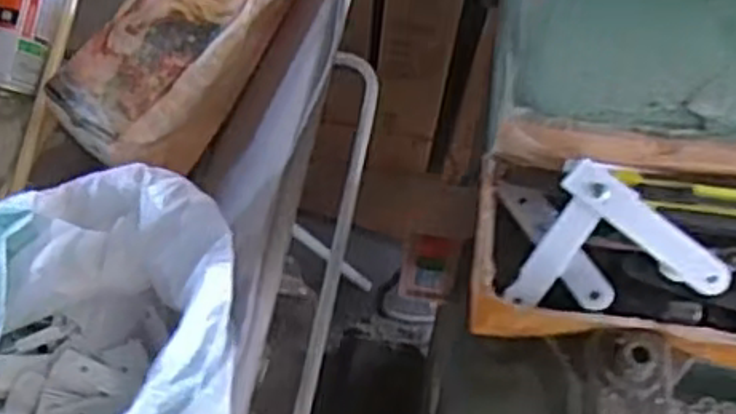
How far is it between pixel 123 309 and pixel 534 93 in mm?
324

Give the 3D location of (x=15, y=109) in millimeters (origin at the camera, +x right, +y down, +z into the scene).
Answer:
(-350, -97, 868)

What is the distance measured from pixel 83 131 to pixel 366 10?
0.714m

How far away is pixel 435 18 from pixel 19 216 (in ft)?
2.715

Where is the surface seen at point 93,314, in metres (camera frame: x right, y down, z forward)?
(-0.195, 0.076, 0.629)

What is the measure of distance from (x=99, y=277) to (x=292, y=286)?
0.726 meters

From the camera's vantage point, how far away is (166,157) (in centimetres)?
76.9

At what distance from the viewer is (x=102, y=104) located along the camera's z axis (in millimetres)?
740

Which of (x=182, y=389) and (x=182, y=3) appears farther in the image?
(x=182, y=3)

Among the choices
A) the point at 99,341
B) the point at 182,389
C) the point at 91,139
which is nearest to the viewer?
the point at 182,389

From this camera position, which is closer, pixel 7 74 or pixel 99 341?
pixel 99 341

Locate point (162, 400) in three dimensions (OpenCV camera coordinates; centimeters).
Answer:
(-12.0, 11.2, 51.8)

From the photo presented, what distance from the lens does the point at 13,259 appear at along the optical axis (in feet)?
1.966

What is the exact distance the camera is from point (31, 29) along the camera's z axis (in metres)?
0.840

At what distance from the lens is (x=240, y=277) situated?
1.987ft

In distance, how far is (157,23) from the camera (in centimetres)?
78.6

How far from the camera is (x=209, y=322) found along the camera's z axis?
549mm

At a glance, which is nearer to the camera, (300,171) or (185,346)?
(185,346)

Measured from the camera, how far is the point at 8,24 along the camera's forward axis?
32.72 inches

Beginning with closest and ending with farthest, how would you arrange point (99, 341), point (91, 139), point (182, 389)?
point (182, 389)
point (99, 341)
point (91, 139)

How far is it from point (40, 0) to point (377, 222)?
0.746 metres

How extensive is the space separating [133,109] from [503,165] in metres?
0.333

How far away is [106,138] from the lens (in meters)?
0.732
